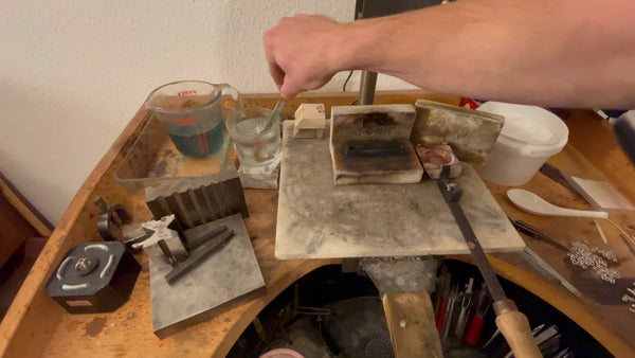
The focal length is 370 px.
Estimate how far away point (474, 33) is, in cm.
28.8
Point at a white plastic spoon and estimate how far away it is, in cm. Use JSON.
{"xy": [546, 207], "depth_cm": 50.1}
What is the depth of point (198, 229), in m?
0.468
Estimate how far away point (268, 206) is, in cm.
51.5
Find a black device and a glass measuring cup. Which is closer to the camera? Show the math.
Black device: at (94, 278), depth ≈ 39.5 cm
Glass measuring cup: at (193, 114), depth ≈ 53.0 cm
Comparison: 39.5 < 53.0
Closer: black device
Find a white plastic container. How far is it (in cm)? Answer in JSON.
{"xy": [522, 143], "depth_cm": 48.3}
